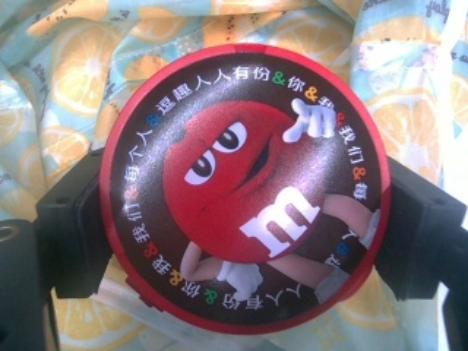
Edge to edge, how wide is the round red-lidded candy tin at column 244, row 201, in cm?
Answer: Just about 7cm.
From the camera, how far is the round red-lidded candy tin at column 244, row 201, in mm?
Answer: Its depth is about 80mm.
